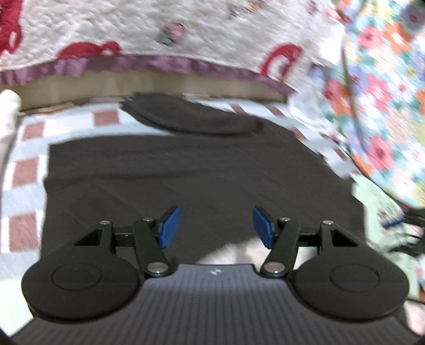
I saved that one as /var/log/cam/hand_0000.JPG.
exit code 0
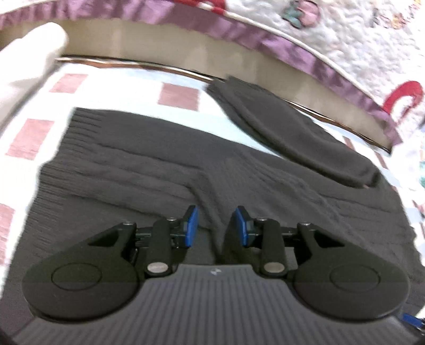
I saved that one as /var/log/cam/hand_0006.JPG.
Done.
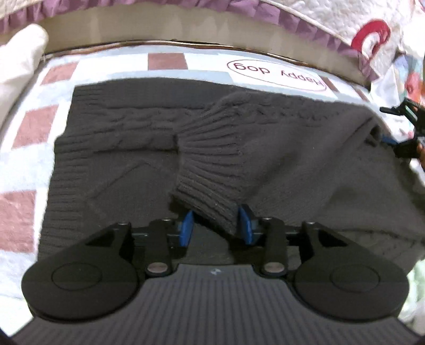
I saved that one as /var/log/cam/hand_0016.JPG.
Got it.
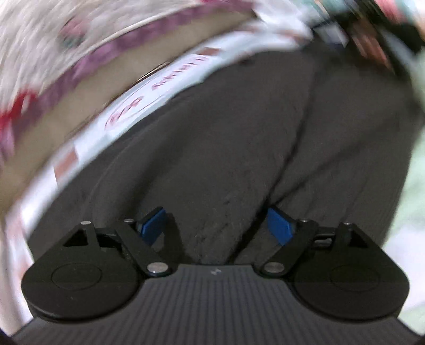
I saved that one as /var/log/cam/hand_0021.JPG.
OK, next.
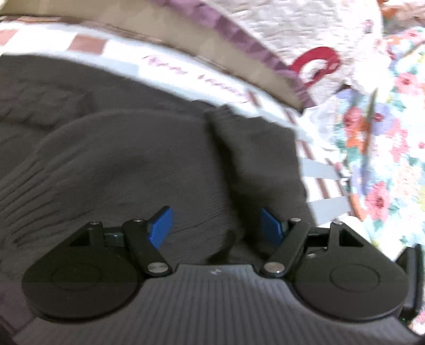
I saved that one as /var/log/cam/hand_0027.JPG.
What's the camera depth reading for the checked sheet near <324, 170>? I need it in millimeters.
596
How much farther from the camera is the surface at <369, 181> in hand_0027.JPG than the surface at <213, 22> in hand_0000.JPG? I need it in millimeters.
179
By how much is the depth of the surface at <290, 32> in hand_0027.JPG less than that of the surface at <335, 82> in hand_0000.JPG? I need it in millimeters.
326
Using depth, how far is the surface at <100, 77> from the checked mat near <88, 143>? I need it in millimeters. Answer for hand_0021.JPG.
163
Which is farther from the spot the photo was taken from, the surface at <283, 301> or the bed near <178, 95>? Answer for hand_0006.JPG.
bed near <178, 95>
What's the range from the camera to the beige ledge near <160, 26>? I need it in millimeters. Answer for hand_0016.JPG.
323
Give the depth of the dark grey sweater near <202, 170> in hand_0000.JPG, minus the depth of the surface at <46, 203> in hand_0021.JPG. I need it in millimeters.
159
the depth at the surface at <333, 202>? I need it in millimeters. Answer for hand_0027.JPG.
523
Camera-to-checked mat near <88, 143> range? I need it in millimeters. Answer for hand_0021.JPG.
326
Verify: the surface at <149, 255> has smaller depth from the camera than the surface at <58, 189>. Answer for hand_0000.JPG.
Yes
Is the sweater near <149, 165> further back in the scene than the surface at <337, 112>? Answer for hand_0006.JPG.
No
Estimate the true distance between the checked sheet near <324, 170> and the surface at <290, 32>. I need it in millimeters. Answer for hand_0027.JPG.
446
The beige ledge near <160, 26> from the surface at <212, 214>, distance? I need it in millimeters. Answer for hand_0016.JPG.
382
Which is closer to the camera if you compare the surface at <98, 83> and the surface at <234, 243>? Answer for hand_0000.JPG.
surface at <234, 243>
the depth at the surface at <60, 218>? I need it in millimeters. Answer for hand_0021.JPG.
213
